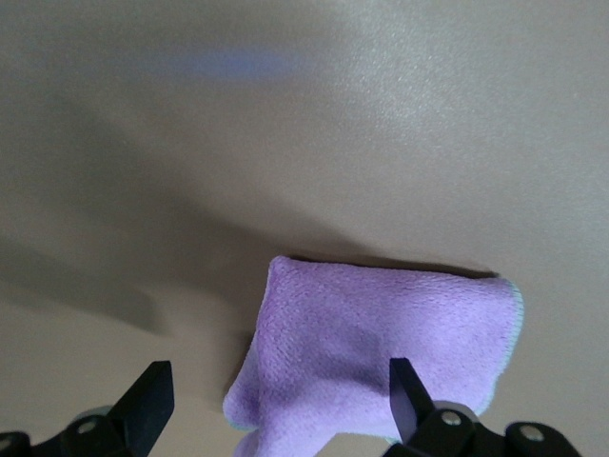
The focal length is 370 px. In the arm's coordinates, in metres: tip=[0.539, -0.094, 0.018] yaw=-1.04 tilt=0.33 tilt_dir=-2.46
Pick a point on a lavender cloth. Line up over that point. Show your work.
Lavender cloth: pixel (311, 383)
Spot straight below the gripper: (282, 364)
Error right in the image: about 0.012 m
Error up in the image: about 0.002 m
Image right, in the arm's axes = (cos(yaw), sin(yaw)) = (cos(-1.04), sin(-1.04)) = (0.506, -0.862)
Image up, in the arm's axes = (-sin(yaw), cos(yaw)) = (0.862, 0.506)
Move = error right * image right + error up * image up = 0.012 * (0.506, -0.862) + 0.002 * (0.862, 0.506) = (0.008, -0.009) m
New position = tip + move = (0.539, -0.094) + (0.008, -0.009) = (0.547, -0.103) m
Length of the move = sqrt(0.008^2 + (-0.009)^2) = 0.012 m
Already lined up (within 0.02 m)? 0.012 < 0.02, so yes
